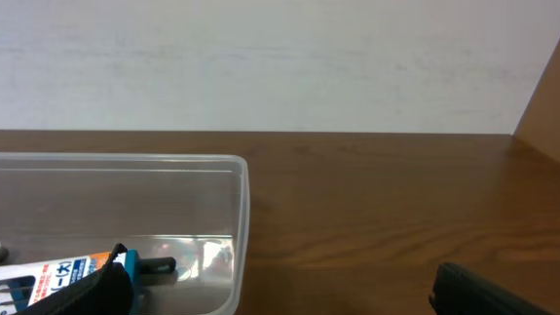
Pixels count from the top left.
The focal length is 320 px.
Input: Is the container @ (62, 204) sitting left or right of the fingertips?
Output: left
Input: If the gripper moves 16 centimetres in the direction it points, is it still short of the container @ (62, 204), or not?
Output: Yep
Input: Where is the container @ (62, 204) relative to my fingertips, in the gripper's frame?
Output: Left by 22.8 centimetres, down by 9.5 centimetres and forward by 21.1 centimetres
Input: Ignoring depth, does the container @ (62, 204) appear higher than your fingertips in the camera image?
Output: Yep
